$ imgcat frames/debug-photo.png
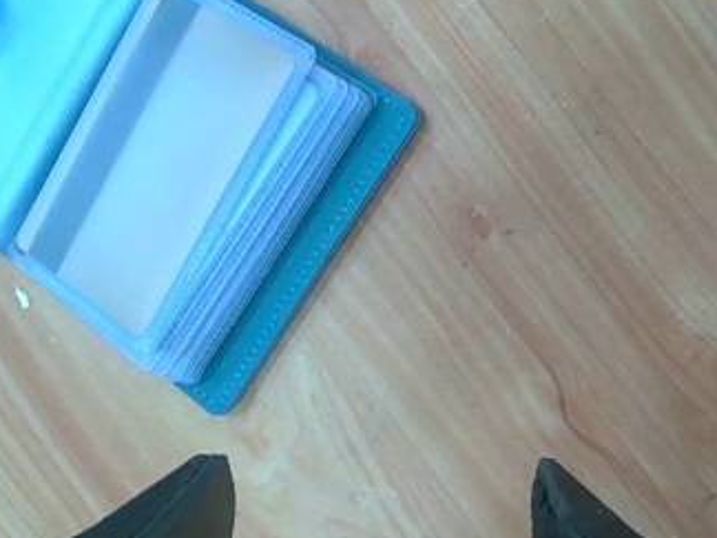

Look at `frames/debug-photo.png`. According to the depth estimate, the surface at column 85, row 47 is 28.2 centimetres from the camera.
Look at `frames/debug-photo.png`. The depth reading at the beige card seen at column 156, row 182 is 26.6 centimetres.
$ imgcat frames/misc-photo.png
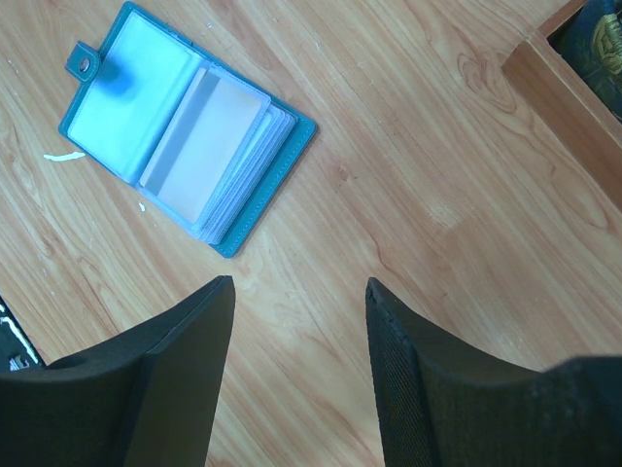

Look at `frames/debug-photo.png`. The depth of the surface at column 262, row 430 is 27.7 centimetres.
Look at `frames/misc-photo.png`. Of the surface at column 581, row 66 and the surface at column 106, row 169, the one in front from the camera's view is the surface at column 581, row 66.
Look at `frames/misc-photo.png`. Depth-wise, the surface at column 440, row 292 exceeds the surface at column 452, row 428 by 20.2 centimetres.
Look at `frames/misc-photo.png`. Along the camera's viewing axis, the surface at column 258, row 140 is 25.0 centimetres out.
